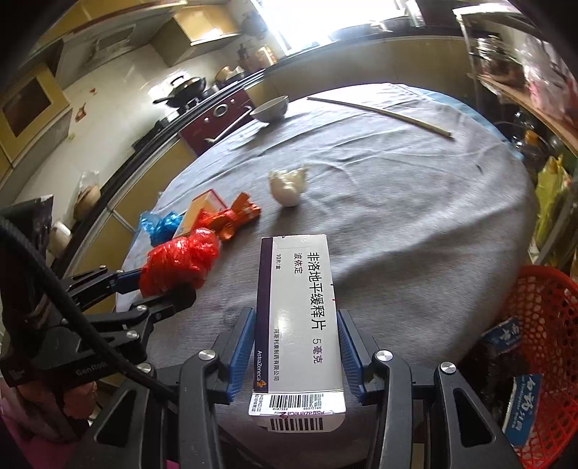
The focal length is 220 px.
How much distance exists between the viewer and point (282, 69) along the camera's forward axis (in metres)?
1.148

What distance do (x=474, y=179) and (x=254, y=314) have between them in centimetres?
24.4

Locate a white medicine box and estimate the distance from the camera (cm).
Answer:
(298, 318), 11.5 cm

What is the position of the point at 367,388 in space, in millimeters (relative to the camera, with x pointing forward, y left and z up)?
(65, -27, -48)

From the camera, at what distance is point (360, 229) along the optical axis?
20.2 cm

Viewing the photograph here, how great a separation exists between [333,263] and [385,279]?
0.049 m

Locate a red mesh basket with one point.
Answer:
(542, 325)

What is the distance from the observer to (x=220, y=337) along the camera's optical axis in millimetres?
91

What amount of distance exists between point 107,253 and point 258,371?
740 mm

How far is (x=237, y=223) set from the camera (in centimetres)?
27.7

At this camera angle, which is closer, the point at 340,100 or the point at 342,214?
the point at 342,214

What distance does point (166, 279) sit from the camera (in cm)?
14.4

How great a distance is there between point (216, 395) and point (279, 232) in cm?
20.1

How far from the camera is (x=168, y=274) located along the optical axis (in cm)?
14.3

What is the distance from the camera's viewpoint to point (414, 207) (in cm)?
18.8

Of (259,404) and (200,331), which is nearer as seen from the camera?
(259,404)

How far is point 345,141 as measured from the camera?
1.032 feet

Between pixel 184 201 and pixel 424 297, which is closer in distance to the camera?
pixel 424 297

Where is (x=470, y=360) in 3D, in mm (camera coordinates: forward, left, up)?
(105, -125, -74)
